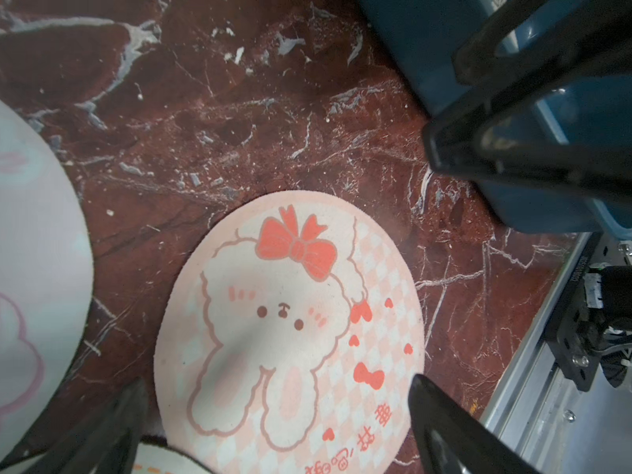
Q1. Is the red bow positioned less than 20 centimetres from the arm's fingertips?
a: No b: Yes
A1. b: Yes

